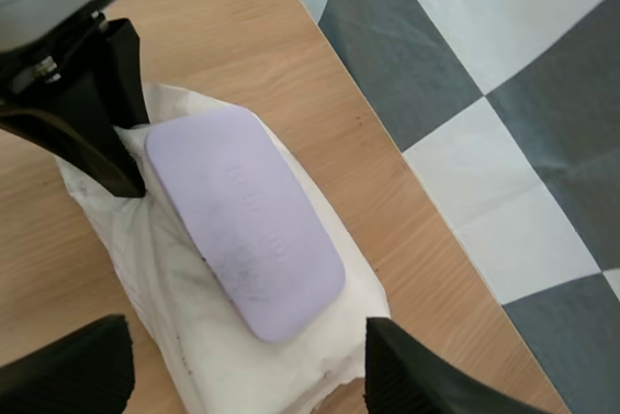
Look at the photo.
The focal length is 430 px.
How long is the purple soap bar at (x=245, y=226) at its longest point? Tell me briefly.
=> Somewhere around 11.7 cm.
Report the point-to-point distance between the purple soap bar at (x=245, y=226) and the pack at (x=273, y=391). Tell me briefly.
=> Approximately 7.7 cm.
